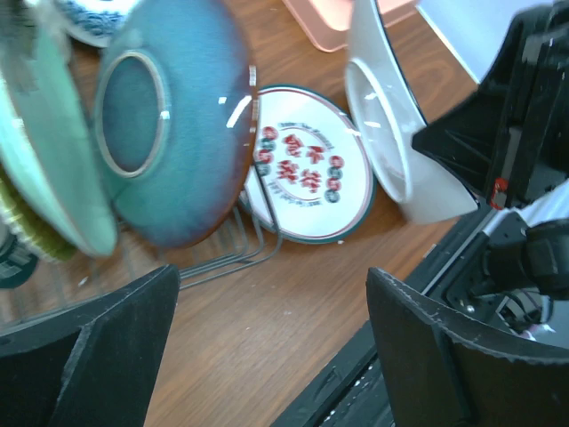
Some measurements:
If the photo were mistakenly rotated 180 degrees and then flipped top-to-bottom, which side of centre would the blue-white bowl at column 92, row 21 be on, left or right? Right.
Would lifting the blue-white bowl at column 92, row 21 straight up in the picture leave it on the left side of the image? Yes.
